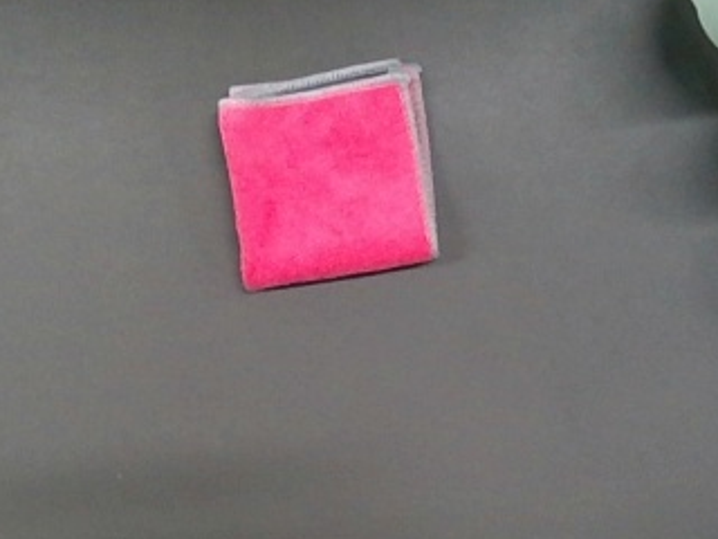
The photo places the pink cloth near (328, 151) at a depth of 0.515 metres.
The width across the pink cloth near (328, 151) works out to 0.118 metres.
